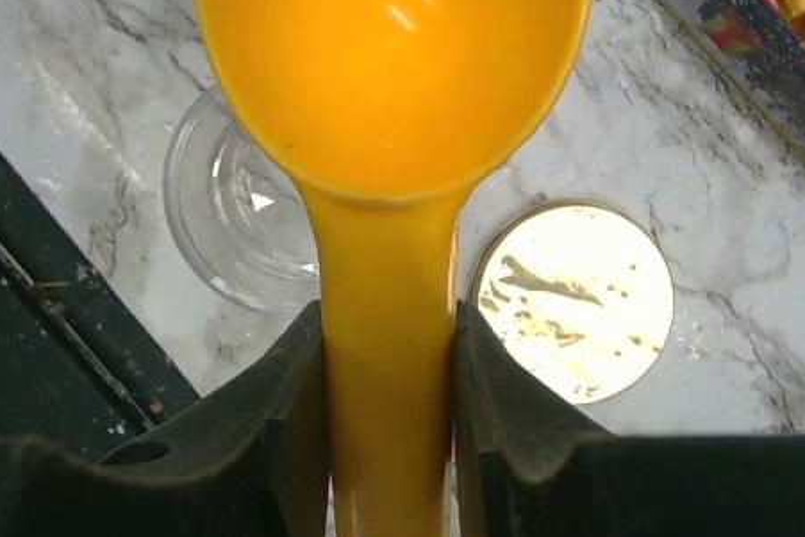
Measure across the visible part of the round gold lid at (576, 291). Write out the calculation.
Real size ≈ 8.3 cm
Edge pixels: (510, 225), (651, 366)
Apparent size = √((651 − 510)² + (366 − 225)²) = 199 px
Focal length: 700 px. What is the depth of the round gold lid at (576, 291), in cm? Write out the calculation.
Distance from the camera = focal length × real size ÷ apparent size = 700 × 8.3 ÷ 199 = 29.2 cm
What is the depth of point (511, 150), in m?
0.102
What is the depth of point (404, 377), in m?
0.115
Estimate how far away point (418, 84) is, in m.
0.110
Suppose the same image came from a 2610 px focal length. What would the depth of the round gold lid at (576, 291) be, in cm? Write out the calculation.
Distance from the camera = focal length × real size ÷ apparent size = 2610 × 8.3 ÷ 199 = 108.9 cm
